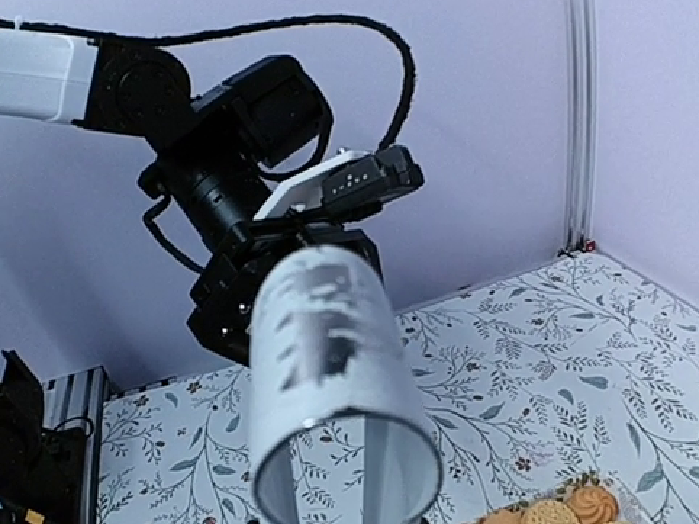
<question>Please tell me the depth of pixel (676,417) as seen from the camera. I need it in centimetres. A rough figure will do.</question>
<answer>roughly 38 centimetres</answer>
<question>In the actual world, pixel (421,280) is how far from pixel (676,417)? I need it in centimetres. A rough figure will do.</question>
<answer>roughly 39 centimetres</answer>
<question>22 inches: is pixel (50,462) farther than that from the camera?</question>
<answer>no</answer>
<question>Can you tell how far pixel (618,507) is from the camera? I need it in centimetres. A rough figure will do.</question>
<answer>roughly 31 centimetres</answer>
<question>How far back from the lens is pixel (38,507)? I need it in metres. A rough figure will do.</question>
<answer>roughly 0.33 metres</answer>
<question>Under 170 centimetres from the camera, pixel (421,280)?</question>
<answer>yes</answer>
